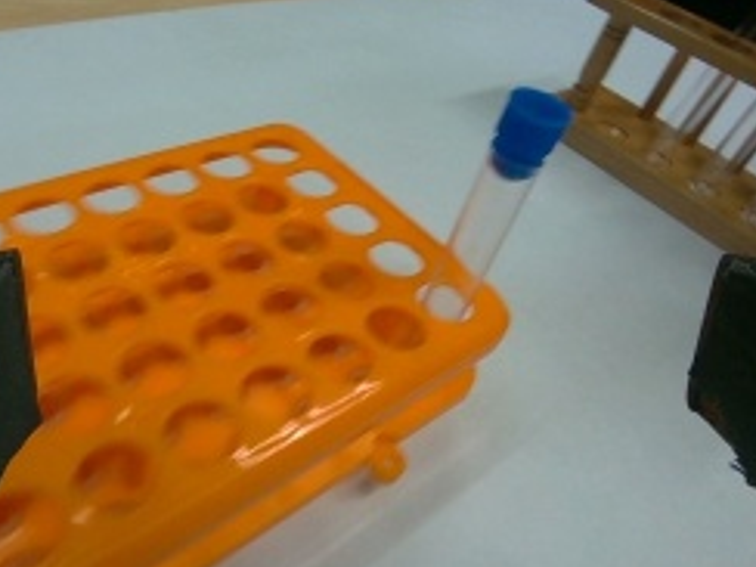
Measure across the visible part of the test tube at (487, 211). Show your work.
Physical size ~ 7.2 cm
Endpoints: (436, 315), (547, 93)
Apparent size = sqrt((547 - 436)**2 + (315 - 93)**2) = 248 px
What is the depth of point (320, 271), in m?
0.211
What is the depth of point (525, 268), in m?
0.309
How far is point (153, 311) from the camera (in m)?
0.186
